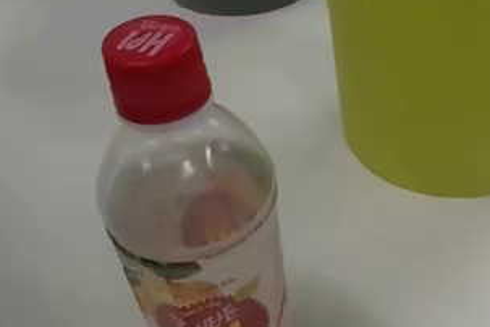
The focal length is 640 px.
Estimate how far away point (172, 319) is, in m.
0.257
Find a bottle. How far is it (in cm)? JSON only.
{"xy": [193, 212], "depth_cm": 21.8}
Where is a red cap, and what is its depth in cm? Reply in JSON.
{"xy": [156, 70], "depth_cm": 18.9}
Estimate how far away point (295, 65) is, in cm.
55.8
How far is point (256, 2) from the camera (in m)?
0.610
